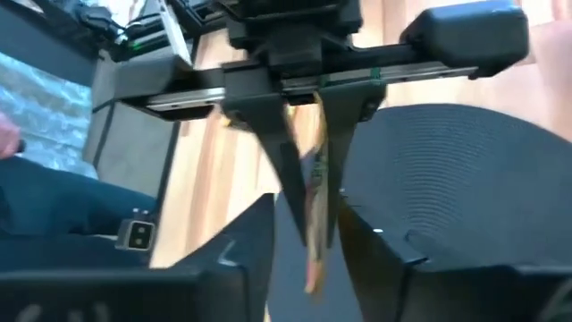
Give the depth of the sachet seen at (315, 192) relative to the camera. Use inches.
5.5 in.
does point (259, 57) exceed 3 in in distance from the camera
Yes.
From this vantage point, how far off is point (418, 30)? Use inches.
4.9 in.
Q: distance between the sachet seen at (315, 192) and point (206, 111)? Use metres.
0.083 m.
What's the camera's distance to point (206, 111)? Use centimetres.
17.4 cm.
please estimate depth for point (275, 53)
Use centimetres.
13.0 cm.
